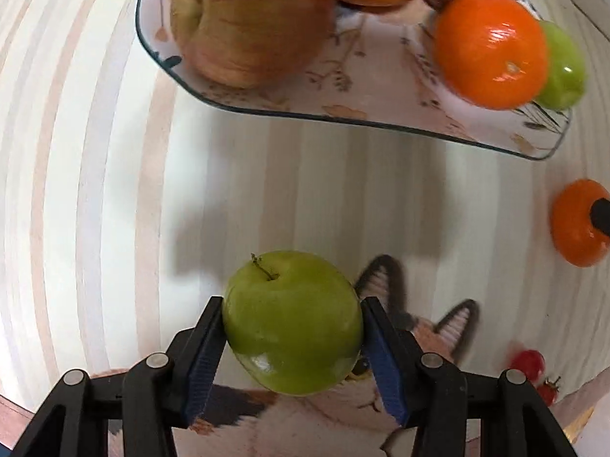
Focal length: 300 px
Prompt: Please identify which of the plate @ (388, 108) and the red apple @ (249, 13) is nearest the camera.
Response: That would be the red apple.

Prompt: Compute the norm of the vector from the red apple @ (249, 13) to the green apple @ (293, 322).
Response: Just about 96 mm.

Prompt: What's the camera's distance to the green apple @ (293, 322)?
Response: 87 mm, roughly.

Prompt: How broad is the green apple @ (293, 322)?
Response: Somewhere near 47 mm.

